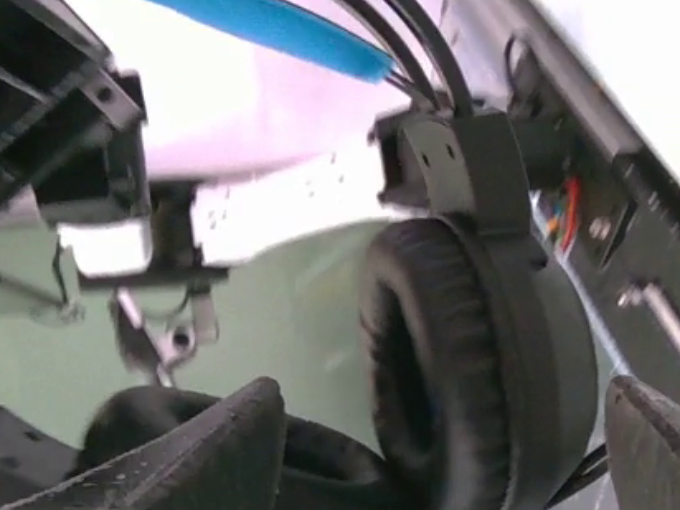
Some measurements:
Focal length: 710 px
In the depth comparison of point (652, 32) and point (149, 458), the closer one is point (149, 458).
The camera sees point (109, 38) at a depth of 0.755 meters.
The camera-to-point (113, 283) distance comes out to 0.615 meters.
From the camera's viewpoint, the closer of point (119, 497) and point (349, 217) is point (119, 497).
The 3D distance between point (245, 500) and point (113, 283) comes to 0.529 meters.
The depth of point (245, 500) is 0.113 meters.
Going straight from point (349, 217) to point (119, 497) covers 0.471 meters.
